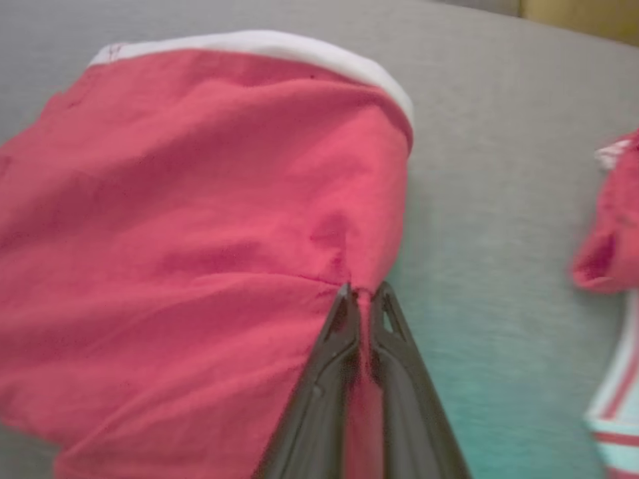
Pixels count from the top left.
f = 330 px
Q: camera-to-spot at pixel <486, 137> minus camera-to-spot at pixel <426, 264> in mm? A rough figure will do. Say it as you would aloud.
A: forty-six millimetres
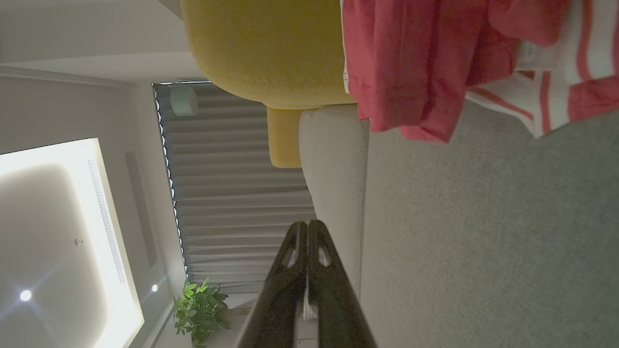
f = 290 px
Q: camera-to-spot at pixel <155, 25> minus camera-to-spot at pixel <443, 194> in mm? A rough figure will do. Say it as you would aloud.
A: one thousand five hundred twenty-five millimetres
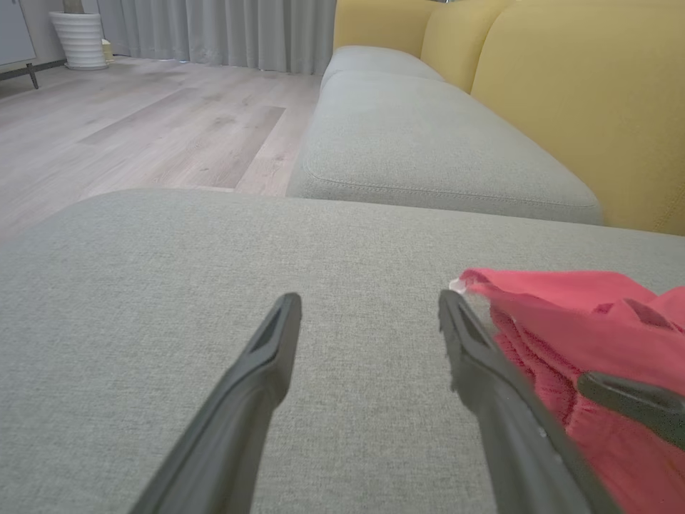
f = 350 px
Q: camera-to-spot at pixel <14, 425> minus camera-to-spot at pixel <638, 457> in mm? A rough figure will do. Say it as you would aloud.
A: forty-seven millimetres
